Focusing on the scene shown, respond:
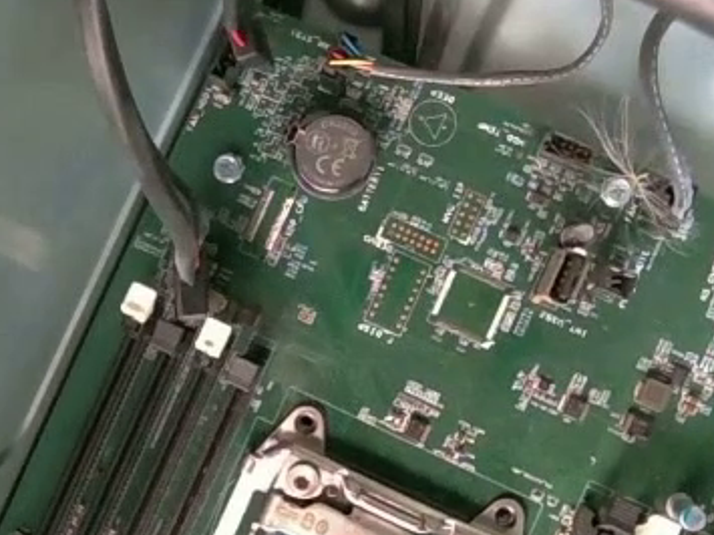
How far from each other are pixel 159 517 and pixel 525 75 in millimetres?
145

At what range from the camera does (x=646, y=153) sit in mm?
223

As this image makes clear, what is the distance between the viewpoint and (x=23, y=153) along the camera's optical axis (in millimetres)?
136

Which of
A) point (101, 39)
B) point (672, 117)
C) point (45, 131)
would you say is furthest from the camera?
point (672, 117)

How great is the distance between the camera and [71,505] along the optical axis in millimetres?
202

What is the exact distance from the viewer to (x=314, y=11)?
229 millimetres

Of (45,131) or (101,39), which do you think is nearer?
(101,39)

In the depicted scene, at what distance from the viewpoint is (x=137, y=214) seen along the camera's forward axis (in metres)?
0.209

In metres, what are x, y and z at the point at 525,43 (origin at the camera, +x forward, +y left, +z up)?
(0.227, -0.047, 0.064)

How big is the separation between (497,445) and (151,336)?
9.2cm

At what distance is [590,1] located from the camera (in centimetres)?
22.7

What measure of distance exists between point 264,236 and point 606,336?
0.092 m

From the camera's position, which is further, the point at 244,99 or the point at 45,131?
the point at 244,99

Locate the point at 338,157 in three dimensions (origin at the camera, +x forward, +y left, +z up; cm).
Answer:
(20.5, 0.5, 2.8)

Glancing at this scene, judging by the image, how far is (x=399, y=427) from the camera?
0.684 ft

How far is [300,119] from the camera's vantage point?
0.673 ft

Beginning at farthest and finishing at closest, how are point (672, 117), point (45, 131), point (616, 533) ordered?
point (672, 117)
point (616, 533)
point (45, 131)

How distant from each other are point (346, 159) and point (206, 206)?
40mm

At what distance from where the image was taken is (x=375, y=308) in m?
0.210

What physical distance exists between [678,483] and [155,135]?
16.0 cm

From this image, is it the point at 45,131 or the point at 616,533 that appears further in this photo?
the point at 616,533

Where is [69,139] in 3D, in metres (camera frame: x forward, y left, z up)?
(0.152, 0.057, 0.025)

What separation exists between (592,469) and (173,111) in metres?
0.142
